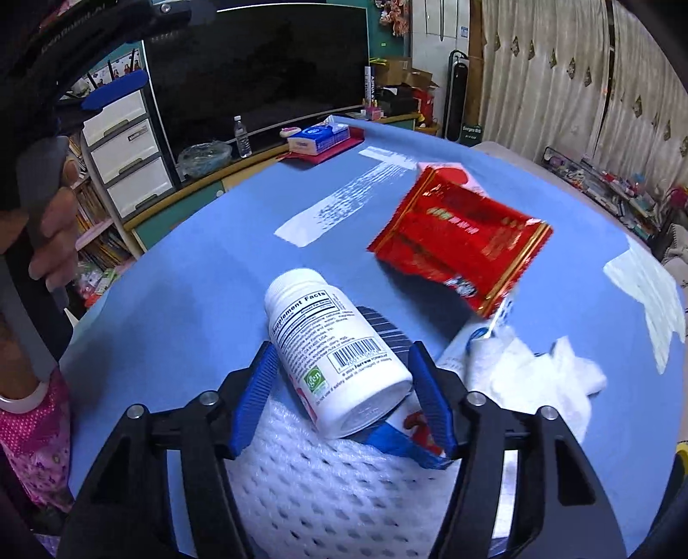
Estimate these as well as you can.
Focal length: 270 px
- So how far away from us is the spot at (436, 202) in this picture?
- Roughly 17 cm
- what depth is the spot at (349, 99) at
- Roughly 158 cm
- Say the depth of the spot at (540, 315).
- Roughly 16 cm
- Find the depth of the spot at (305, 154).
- Roughly 32 cm
